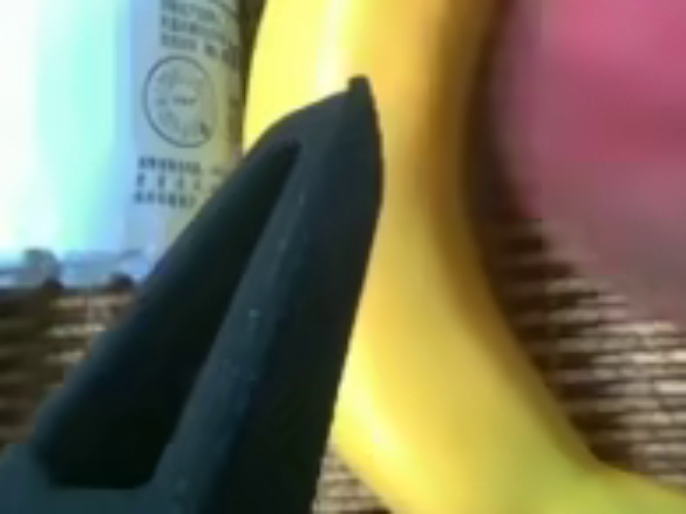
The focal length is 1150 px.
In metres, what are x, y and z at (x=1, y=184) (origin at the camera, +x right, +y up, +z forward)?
(-0.049, 0.011, 0.188)

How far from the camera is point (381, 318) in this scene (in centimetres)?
17.8

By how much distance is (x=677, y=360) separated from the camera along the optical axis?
0.192m

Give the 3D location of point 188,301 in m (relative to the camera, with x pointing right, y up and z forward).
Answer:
(-0.012, -0.003, 0.099)

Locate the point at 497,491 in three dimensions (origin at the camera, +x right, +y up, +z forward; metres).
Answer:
(0.024, -0.036, 0.178)

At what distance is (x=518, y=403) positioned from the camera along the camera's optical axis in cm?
17.8

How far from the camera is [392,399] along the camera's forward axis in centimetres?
17.8

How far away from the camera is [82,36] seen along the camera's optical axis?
189 mm

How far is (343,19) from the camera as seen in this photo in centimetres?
18.0

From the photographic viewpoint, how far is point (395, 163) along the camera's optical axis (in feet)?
0.592

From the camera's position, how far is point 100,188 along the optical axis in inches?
7.37

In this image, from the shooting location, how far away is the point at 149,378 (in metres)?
0.095
